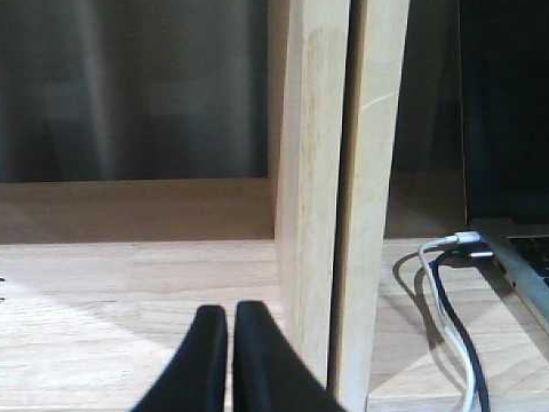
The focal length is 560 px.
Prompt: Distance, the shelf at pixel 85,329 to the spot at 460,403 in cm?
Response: distance from the shelf at pixel 85,329 to the spot at 460,403 is roughly 23.0 cm

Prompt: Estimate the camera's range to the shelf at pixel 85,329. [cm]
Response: The shelf at pixel 85,329 lies at roughly 36.3 cm from the camera.

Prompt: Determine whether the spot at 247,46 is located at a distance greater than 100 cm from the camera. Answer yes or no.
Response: No

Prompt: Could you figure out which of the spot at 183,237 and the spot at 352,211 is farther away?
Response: When the spot at 183,237 and the spot at 352,211 are compared by camera distance, the farther is the spot at 183,237.

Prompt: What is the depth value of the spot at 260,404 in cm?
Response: Along the camera's viewing axis, the spot at 260,404 is 8.1 cm out.

